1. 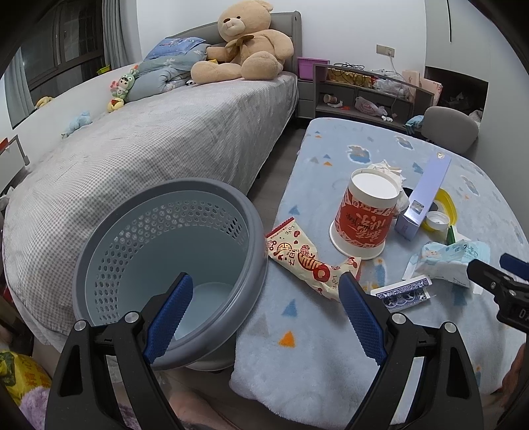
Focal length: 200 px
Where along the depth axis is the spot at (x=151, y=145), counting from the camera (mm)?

About 348 millimeters

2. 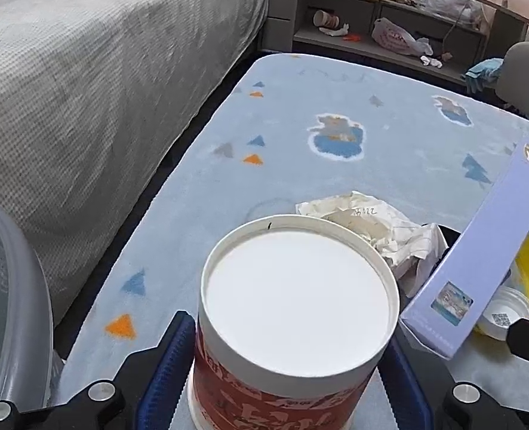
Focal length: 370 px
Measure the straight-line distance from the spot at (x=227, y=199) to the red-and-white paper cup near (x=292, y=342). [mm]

About 179 millimeters

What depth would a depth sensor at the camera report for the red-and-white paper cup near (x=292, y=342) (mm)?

About 86 millimeters

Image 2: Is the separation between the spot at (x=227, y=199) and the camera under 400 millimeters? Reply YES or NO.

YES

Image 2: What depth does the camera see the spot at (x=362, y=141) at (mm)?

About 339 millimeters

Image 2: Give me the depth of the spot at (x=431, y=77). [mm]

About 1112 millimeters

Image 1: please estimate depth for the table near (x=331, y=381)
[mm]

About 127 millimeters

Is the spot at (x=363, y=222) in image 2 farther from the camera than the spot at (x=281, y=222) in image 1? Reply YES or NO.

NO

